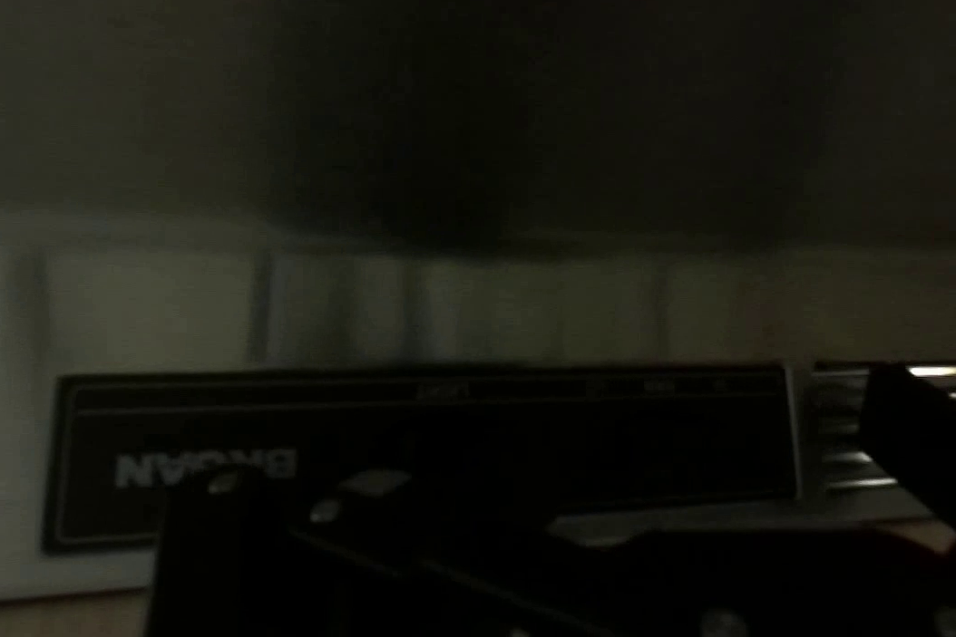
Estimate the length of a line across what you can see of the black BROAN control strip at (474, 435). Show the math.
Actual span ≈ 14.3 cm
Edge pixels: (51, 465), (791, 414)
Apparent span = √((791 - 51)² + (465 - 414)²) = 742 px
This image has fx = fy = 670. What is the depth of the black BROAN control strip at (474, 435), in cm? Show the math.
Distance = focal length × actual span / apparent span = 670 × 14.3 / 742 = 12.9 cm
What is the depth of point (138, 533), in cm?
11.5
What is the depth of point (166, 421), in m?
0.118
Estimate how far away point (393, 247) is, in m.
0.133
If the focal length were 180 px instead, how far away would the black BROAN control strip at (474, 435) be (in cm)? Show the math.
Distance = focal length × actual span / apparent span = 180 × 14.3 / 742 = 3.5 cm
